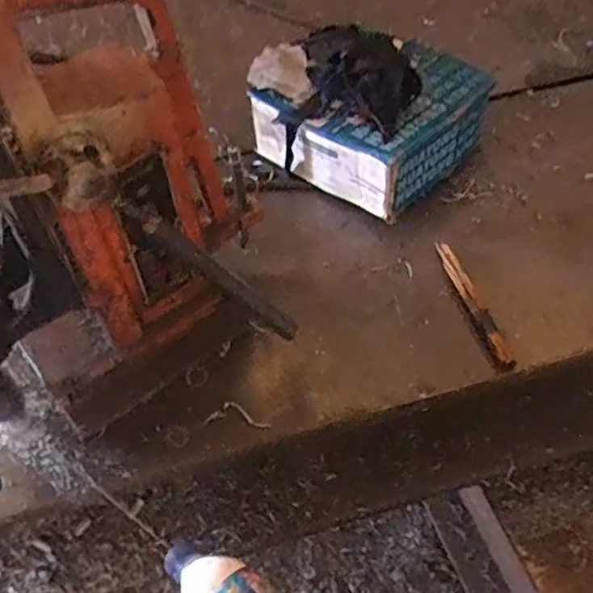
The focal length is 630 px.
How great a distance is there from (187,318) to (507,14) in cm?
81.8

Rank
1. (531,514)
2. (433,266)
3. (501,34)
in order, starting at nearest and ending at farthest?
1. (433,266)
2. (531,514)
3. (501,34)

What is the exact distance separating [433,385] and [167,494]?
513 mm

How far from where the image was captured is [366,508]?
1.062 metres

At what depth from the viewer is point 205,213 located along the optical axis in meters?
0.718

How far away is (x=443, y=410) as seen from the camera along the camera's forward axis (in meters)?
1.067

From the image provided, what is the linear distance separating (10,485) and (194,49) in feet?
2.650

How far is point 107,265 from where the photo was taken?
1.996ft

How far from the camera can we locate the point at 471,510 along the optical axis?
135.2 centimetres

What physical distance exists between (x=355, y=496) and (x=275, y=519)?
0.458 ft

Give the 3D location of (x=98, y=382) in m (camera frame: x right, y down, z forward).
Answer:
(-0.217, 0.094, 0.691)

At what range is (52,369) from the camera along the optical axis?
2.230ft

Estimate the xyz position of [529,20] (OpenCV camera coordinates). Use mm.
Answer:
(408, -483, 1105)

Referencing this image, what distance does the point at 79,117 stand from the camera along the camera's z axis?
0.499 metres

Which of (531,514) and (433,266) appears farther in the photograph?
(531,514)

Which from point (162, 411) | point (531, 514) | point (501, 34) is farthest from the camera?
point (501, 34)

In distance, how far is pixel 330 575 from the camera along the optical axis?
133.1 centimetres

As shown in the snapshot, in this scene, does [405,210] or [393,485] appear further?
[393,485]

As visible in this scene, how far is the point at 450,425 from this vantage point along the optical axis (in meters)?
1.051

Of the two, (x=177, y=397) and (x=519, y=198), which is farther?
(x=519, y=198)

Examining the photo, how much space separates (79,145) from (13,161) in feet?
0.163

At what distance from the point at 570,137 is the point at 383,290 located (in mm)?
457

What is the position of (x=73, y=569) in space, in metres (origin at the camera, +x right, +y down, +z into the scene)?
(-0.344, 0.421, 0.975)
